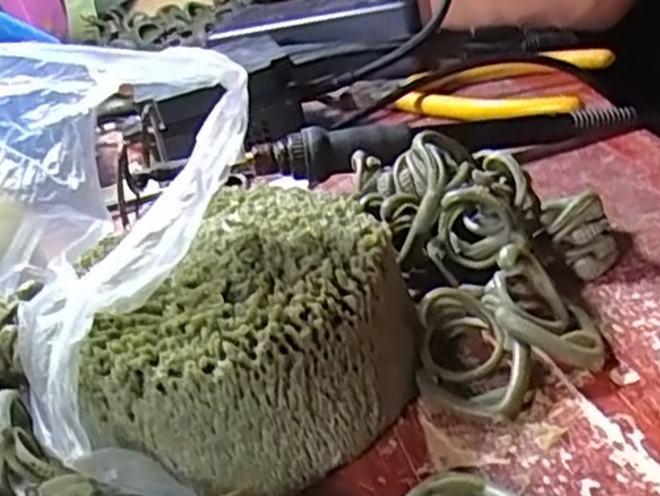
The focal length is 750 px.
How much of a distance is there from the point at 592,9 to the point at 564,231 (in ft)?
0.88

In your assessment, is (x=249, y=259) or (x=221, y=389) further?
(x=249, y=259)

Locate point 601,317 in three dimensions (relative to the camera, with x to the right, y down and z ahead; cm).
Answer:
(7.9, 2.0, 22.3)

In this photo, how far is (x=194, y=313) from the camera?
0.623 ft

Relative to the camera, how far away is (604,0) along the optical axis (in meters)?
0.45

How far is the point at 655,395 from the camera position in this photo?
0.633ft

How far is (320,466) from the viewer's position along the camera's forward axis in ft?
0.62

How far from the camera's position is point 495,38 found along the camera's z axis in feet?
1.38

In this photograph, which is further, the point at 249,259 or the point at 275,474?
the point at 249,259

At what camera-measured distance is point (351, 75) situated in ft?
1.29

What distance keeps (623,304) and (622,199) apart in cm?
6.3

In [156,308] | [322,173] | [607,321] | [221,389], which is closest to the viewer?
[221,389]

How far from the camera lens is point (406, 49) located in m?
0.40

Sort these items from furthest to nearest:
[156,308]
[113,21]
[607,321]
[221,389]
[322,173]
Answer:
[113,21] → [322,173] → [607,321] → [156,308] → [221,389]

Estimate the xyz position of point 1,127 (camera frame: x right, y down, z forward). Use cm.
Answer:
(-9.4, -3.4, 21.2)

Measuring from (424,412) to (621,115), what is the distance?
18.3 cm

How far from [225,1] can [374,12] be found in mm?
274

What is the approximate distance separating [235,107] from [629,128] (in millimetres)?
188

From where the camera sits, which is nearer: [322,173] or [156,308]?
[156,308]

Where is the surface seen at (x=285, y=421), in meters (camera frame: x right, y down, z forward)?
(-0.011, 0.042, 0.182)

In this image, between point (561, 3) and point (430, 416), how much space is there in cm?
33.1

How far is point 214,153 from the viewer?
0.676ft

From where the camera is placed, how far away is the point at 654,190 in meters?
0.28
